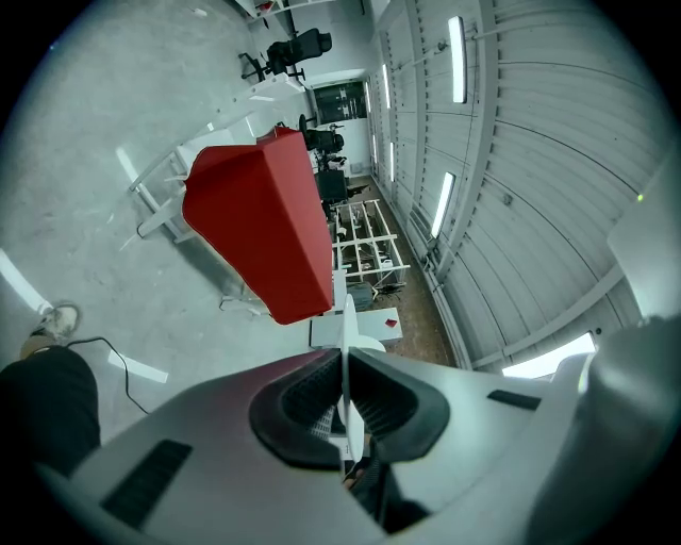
Which has the lower depth value, the spot at pixel (458, 166) or the spot at pixel (427, 143)?
Answer:
the spot at pixel (458, 166)
How far apart, point to point, are the spot at pixel (424, 169) and the spot at pixel (420, 160) in centimeters?
Answer:
21 cm
Could you work out the distance between the spot at pixel (432, 176) and the spot at pixel (458, 166) in centimeters?
Answer:
75 cm
What is the distance between the camera and the spot at pixel (455, 165) in centimeters?
Answer:
191 cm
From where this photo was taken, how far away is the spot at pixel (424, 169) in centimeters?
Answer:
275 cm
Say the depth of the spot at pixel (420, 160). In centimeters, please.
Answer:
263 cm
In this picture, how far from the camera is the spot at pixel (432, 176) in centimeters?
Answer:
259 cm
